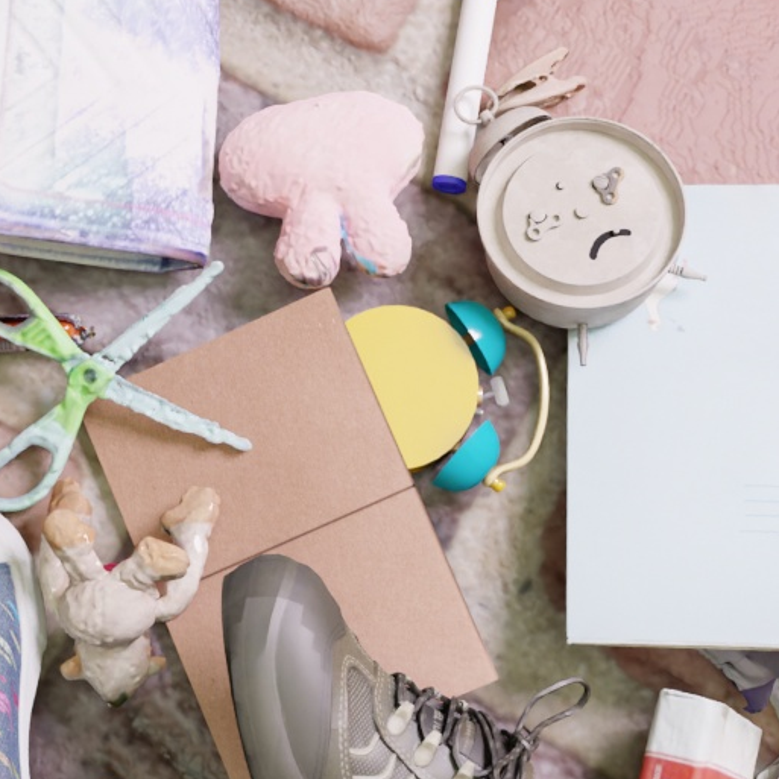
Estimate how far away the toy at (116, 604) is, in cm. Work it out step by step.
Opposite edges: (68, 477), (68, 679)
Actual size ~ 9.7 cm
Size in pixels = 679 - 477 = 202 px
Focal length ~ 1390 px
Distance from the camera = focal length * actual size / size in pixels = 1390 * 9.7 / 202 = 66.7 cm
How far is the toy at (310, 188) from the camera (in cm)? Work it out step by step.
Opposite edges: (218, 168), (422, 168)
Actual size ~ 10.5 cm
Size in pixels = 422 - 218 = 204 px
Distance from the camera = focal length * actual size / size in pixels = 1390 * 10.5 / 204 = 71.5 cm
